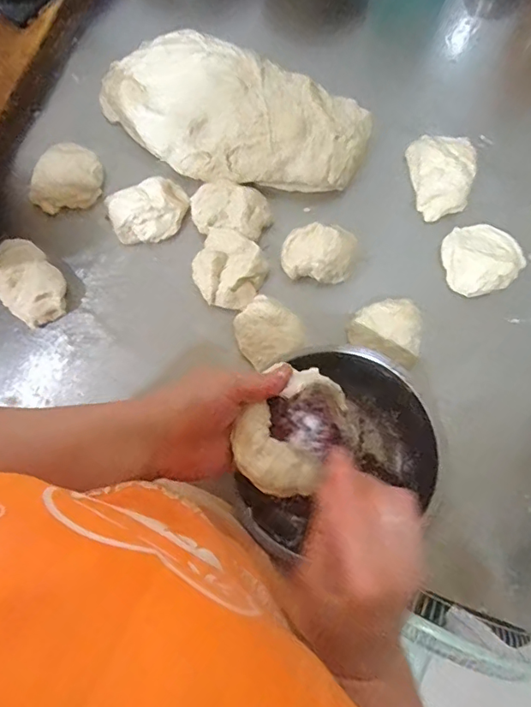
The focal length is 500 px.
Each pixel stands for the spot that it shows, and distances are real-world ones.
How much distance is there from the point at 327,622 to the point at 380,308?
0.32 m

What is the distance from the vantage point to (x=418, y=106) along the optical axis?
31.42 inches

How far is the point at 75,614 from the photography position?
18.7cm

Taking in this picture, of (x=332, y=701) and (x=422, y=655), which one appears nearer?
(x=332, y=701)

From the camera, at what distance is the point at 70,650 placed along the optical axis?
6.86 inches

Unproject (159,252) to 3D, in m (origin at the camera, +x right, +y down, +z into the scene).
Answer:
(-0.121, -0.115, 0.568)

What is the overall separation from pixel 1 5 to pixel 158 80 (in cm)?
22.9

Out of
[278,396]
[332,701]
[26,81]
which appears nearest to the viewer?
[332,701]

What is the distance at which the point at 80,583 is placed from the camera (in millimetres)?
200

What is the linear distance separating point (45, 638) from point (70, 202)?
1.665 feet

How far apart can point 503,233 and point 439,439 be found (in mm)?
258

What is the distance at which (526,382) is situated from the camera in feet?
1.76

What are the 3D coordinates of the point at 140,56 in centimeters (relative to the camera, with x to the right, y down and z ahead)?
(-14.6, -34.9, 58.3)

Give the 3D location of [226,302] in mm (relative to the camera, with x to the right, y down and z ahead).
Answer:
(-42, -55, 537)

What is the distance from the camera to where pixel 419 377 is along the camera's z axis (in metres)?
0.54

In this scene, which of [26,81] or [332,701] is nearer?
[332,701]

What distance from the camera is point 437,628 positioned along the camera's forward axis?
678 mm

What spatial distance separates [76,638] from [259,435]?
0.22 metres

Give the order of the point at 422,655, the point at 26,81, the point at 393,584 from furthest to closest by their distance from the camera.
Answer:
the point at 422,655 → the point at 26,81 → the point at 393,584

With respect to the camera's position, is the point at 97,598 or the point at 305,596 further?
the point at 305,596

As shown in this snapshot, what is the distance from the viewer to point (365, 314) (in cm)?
53.3

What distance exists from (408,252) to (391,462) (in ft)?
0.80

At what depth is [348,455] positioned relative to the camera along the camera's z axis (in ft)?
1.14
